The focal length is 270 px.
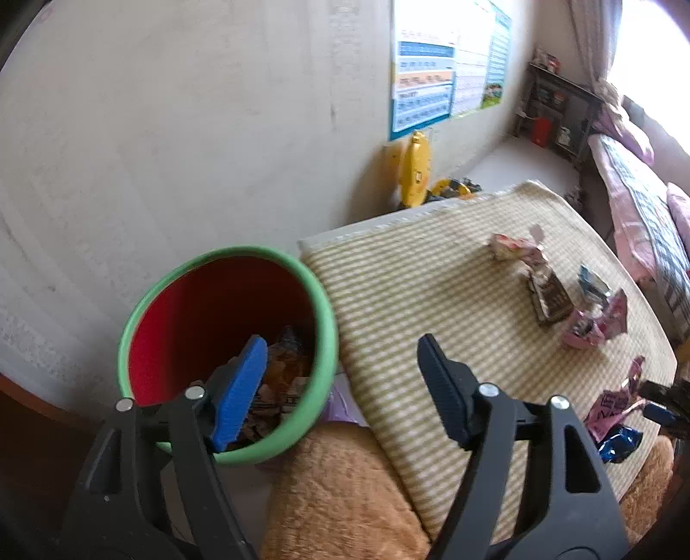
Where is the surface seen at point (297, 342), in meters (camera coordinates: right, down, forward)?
(-0.068, 0.107, 0.384)

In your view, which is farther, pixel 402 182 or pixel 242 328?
pixel 402 182

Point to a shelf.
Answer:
(552, 109)

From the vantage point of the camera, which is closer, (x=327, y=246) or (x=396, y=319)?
(x=396, y=319)

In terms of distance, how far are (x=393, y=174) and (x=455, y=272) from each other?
0.543 m

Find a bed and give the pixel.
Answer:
(638, 207)

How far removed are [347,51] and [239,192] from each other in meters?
0.345

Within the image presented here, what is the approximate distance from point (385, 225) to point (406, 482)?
306 millimetres

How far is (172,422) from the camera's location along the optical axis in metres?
0.053

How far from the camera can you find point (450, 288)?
0.954 feet

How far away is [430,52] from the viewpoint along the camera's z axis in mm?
529

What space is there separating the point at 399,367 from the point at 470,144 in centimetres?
128.3

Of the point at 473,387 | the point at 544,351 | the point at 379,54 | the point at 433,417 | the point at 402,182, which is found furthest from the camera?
the point at 402,182

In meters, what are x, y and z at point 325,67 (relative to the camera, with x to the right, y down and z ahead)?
(-0.032, -0.371, 0.380)

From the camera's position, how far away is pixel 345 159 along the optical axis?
1.871 feet

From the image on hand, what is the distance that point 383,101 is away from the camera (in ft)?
1.774

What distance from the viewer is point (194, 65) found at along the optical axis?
0.230 meters

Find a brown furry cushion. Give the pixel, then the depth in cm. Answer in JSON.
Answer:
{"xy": [341, 491], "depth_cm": 15.5}

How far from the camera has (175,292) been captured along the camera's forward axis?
0.293 metres

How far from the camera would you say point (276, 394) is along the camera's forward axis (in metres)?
0.332

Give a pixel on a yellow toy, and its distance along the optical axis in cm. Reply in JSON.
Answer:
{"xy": [414, 168], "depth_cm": 64.7}
